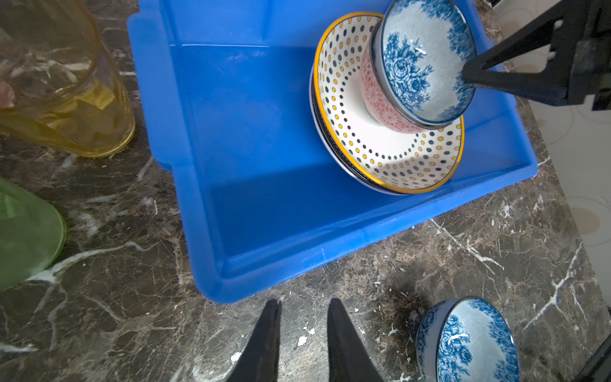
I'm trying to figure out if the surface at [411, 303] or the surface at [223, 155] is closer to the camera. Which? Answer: Should be the surface at [223, 155].
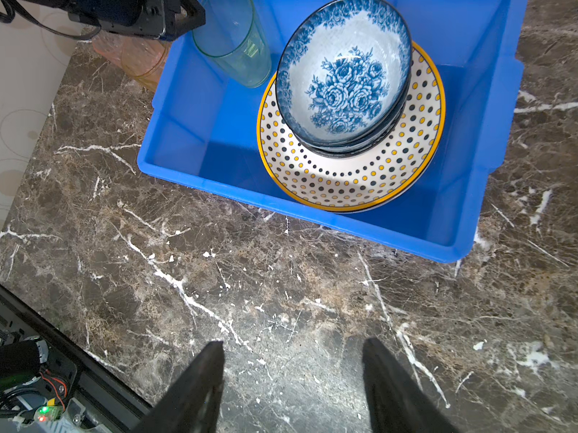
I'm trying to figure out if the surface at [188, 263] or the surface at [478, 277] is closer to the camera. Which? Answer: Should be the surface at [478, 277].
